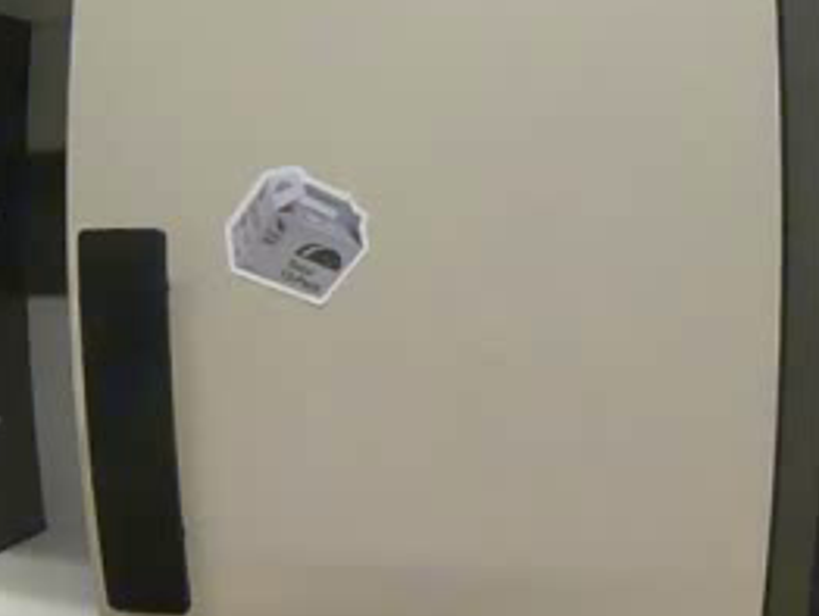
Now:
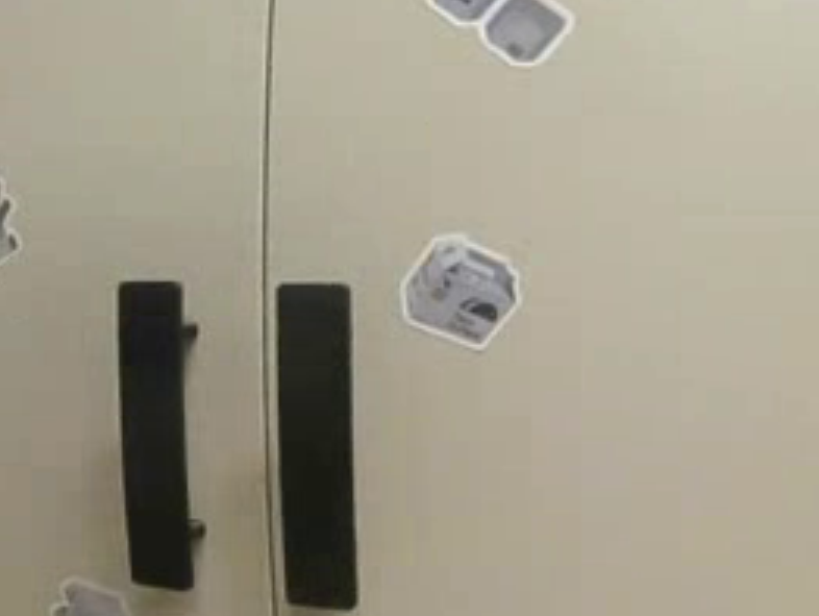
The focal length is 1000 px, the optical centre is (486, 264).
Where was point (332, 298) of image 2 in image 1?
[143, 248]
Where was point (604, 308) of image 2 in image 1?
[469, 246]
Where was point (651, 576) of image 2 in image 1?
[527, 544]
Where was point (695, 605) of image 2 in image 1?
[576, 575]
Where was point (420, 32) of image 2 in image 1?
out of view
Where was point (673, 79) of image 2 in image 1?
out of view
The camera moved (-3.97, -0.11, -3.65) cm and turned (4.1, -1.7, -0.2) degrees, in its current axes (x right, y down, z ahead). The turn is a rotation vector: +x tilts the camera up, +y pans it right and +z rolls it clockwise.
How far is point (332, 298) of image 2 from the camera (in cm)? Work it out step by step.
In image 1: (143, 248)
Lens distortion: too large to triangulate
Depth ≈ 35.2 cm
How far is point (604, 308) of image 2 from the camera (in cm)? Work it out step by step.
In image 1: (469, 246)
Lens distortion: small
Corrected for the turn = (469, 246) rotated by (-4.1, 1.7, 0.2) degrees = (499, 318)
Parallax in x = 499 − 604 = -105 px
Pixels from centre = 499 − 486 = 13 px
Depth = (focal length × move right − pixels from centre × move ahead) ÷ parallax = (1000 × (-3.97) − 13 × (-3.65)) ÷ (-105) = (-3970 − (-47.45)) ÷ (-105) = -3922.55 ÷ (-105) = 37.4 cm
